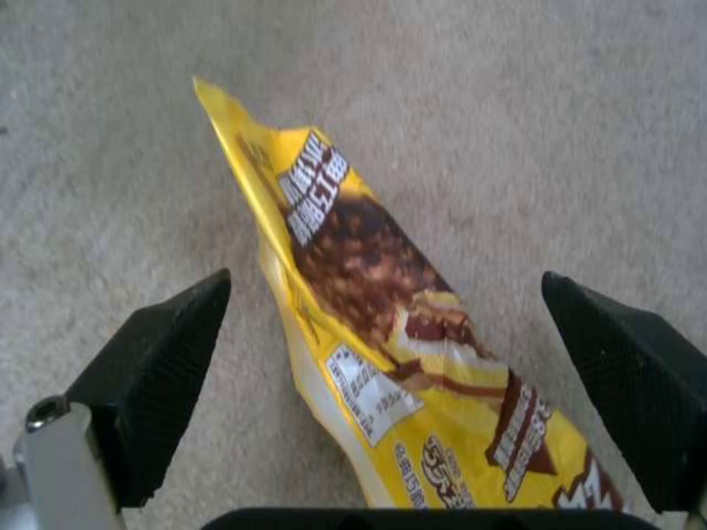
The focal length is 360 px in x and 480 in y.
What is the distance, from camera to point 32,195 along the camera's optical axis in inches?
6.01

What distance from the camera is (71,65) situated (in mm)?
171

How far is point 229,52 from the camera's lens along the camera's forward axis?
0.175 metres

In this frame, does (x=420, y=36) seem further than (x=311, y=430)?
Yes

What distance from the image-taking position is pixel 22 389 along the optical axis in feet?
0.437

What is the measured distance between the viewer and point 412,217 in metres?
0.154

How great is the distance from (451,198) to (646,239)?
0.086 metres

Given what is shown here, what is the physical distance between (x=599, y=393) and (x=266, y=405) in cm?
11.4

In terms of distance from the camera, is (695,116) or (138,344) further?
(695,116)

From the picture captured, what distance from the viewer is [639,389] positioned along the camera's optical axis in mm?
81

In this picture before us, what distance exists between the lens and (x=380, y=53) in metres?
0.177

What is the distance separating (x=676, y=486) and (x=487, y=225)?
94 millimetres

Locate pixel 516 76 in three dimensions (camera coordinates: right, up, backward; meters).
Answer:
(0.081, 0.071, -0.176)

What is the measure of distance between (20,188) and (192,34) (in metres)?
0.092

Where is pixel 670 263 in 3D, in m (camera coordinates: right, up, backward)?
(0.137, 0.001, -0.151)

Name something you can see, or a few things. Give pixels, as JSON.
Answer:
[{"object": "yellow snack wrapper", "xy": [354, 251]}]

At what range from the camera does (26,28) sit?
0.177 m

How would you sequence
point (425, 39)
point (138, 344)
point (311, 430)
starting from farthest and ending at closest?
point (425, 39)
point (311, 430)
point (138, 344)
